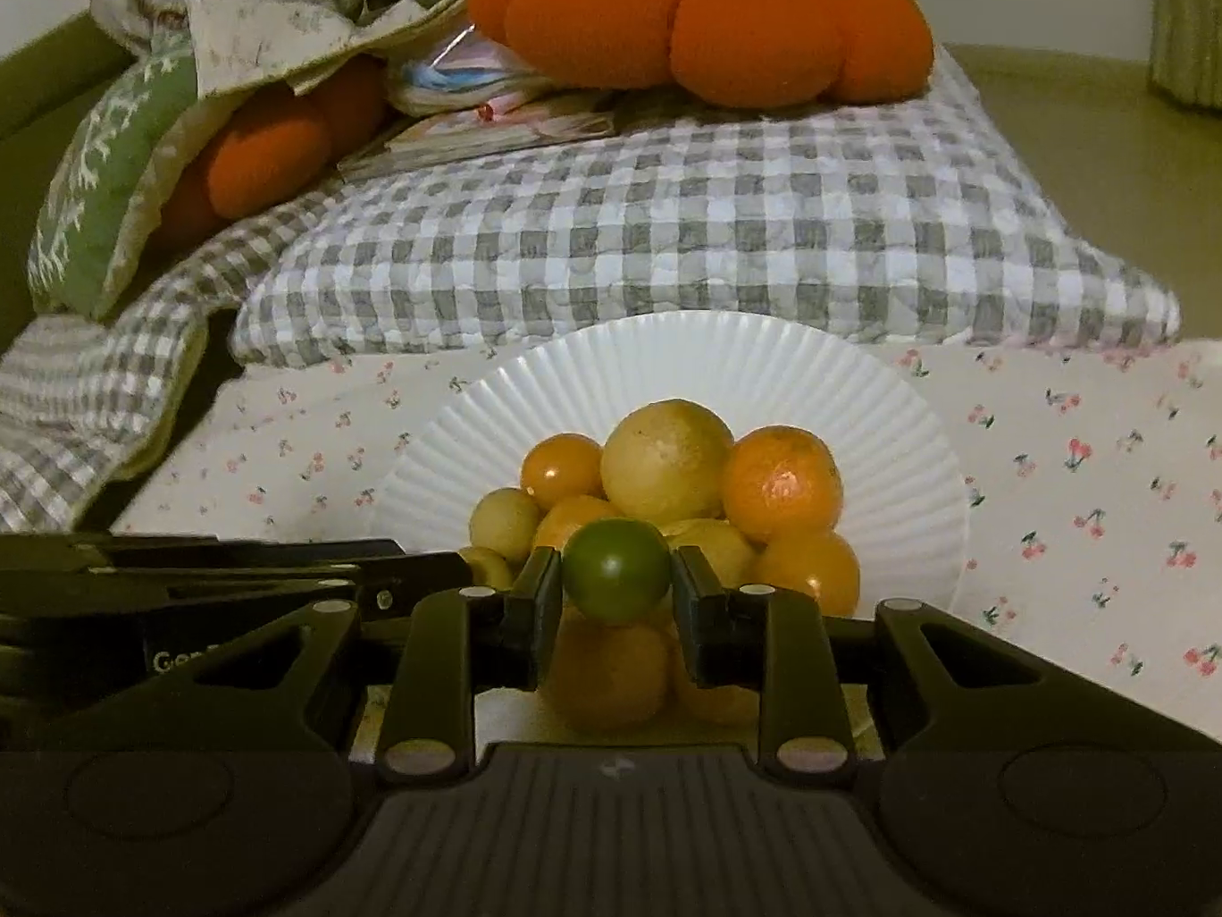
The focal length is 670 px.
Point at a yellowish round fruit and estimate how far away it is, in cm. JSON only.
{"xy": [662, 464], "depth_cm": 22.7}
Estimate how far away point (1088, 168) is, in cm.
118.6
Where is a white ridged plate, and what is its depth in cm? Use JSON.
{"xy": [761, 371], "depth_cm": 27.4}
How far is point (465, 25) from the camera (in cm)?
56.1
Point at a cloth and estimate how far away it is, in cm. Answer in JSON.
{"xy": [1153, 496], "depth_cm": 21.0}
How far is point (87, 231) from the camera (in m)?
0.425
